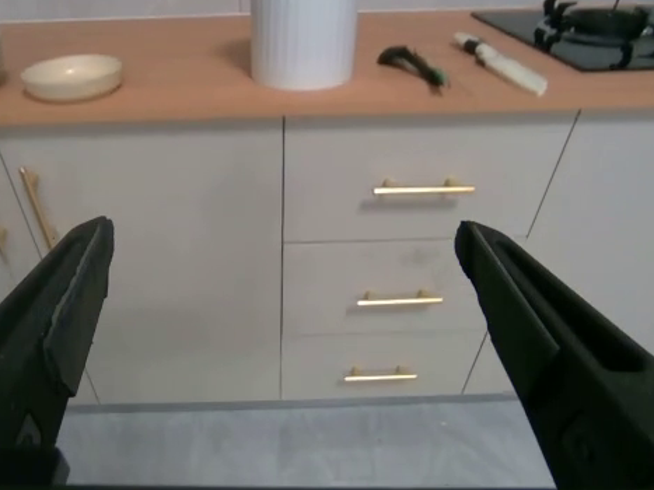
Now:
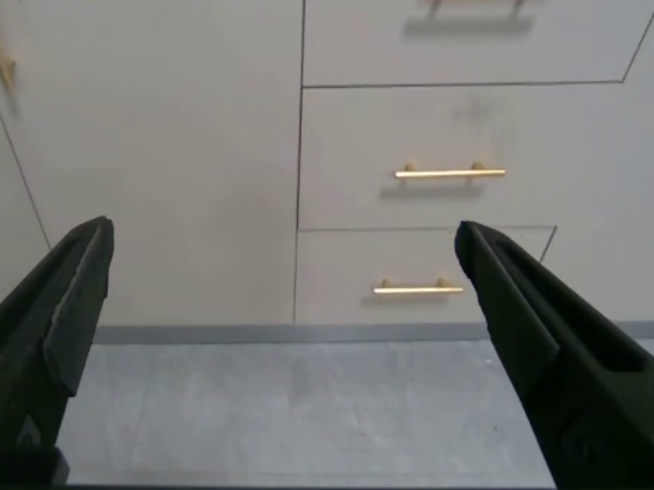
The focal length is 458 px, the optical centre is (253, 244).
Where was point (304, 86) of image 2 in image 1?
[285, 241]
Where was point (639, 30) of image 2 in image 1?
[534, 206]
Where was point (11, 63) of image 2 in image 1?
[54, 230]
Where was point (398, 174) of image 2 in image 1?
[360, 302]
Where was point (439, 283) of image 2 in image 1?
[397, 370]
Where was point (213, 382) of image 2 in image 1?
[215, 447]
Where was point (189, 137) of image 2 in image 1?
[194, 277]
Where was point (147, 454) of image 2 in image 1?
out of view
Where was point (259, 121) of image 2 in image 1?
[250, 266]
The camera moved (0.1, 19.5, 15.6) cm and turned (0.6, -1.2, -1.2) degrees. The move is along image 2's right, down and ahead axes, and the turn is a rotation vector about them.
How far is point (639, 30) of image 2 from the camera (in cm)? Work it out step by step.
Same point in image 1: (534, 206)
Lens distortion: small
With the camera's turn undone = (534, 206) rotated by (-0.6, 1.2, 1.2) degrees = (548, 216)
Disparity in y = 216 - 30 = 186 px
Pixels from centre = 216 - 244 = -28 px
Depth = (focal length × move down - pixels from centre × move ahead) / disparity = (458 × 19.5 - (-28) × 15.6) / 186 = (8931 - (-436.8)) / 186 = 9367.8 / 186 = 50.4 cm
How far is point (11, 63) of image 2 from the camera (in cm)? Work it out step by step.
Same point in image 1: (54, 230)
Lens distortion: small
With the camera's turn undone = (54, 230) rotated by (-0.6, 1.2, 1.2) degrees = (66, 231)
Disparity in y = 231 - 63 = 168 px
Pixels from centre = 231 - 244 = -13 px
Depth = (focal length × move down - pixels from centre × move ahead) / disparity = (458 × 19.5 - (-13) × 15.6) / 168 = (8931 - (-202.8)) / 168 = 9133.8 / 168 = 54.4 cm
